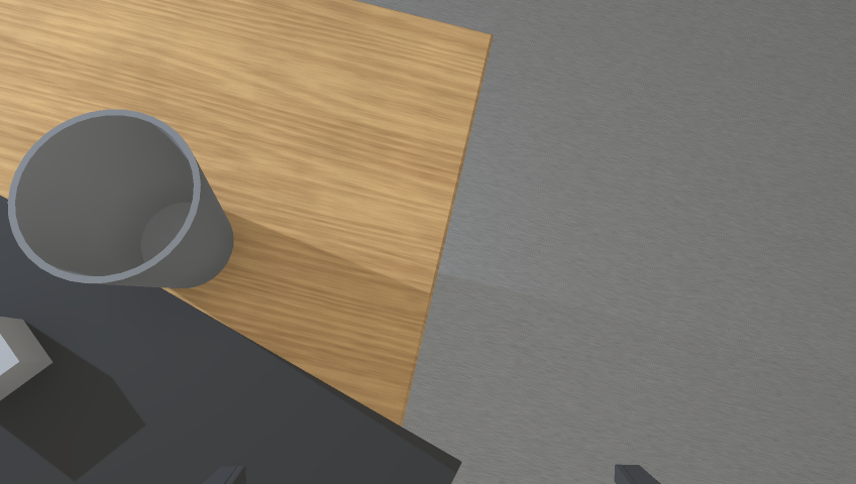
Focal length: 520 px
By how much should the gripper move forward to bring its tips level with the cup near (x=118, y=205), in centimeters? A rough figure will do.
16 cm ahead.
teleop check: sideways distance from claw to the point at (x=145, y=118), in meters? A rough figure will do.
0.13 m left or so.
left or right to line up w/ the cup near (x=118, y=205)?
Left, judging by the image.
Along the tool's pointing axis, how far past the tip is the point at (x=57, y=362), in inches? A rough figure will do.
It's 6 in.
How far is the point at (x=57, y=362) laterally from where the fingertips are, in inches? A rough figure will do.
Around 8 in left.
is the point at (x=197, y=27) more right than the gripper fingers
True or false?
false
